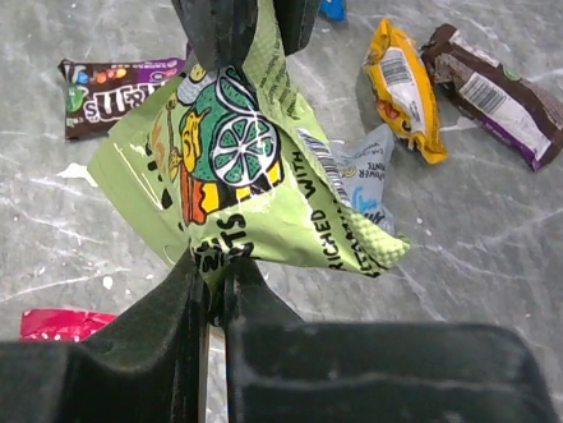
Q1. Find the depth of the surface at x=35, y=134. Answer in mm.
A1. The depth is 363mm.

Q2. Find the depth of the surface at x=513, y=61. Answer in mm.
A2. The depth is 425mm.

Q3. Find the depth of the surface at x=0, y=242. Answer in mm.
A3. The depth is 339mm.

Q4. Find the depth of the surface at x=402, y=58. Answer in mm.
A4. The depth is 371mm.

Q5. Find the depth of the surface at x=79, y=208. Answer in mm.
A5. The depth is 351mm.

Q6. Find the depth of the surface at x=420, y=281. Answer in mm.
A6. The depth is 363mm.

